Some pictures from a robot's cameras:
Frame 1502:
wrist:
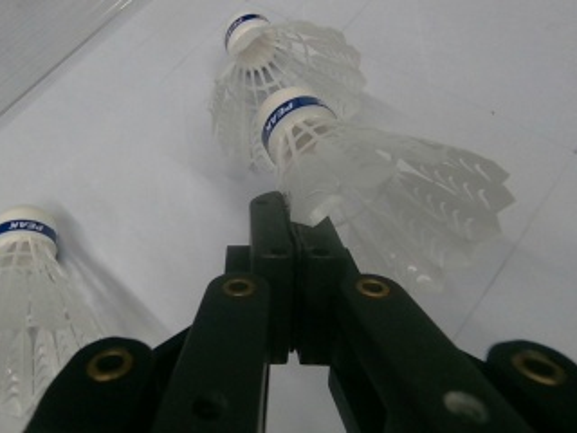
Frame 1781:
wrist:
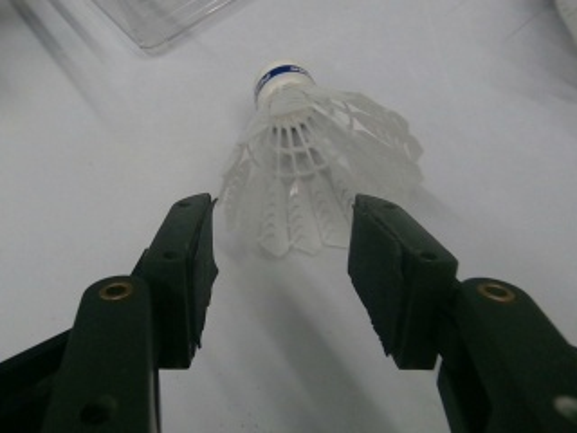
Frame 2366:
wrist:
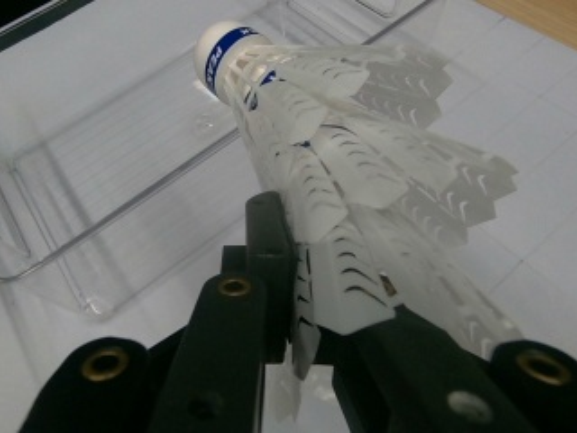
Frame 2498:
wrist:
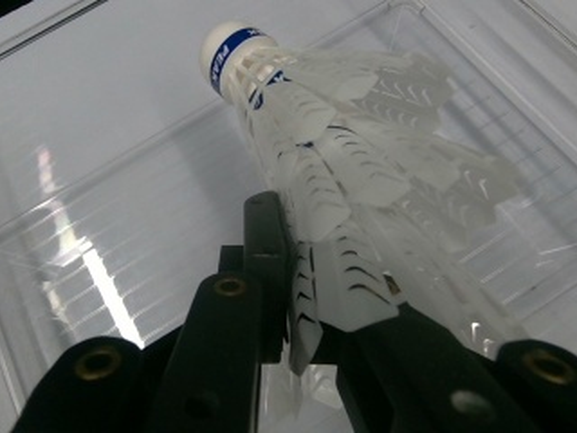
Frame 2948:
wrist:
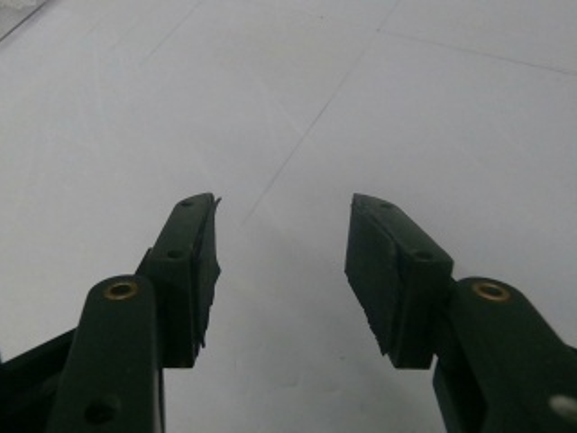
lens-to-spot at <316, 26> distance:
230 millimeters
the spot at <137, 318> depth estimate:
62 millimeters
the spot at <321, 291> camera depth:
153 millimeters
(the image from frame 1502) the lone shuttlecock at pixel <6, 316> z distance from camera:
107 millimeters
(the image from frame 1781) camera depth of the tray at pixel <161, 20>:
218 millimeters
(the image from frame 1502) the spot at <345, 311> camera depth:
72 millimeters
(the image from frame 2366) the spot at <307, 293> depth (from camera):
78 millimeters
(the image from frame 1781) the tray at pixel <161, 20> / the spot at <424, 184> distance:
172 millimeters
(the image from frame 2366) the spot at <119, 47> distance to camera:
314 millimeters
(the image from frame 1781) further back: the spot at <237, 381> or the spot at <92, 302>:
The spot at <237, 381>
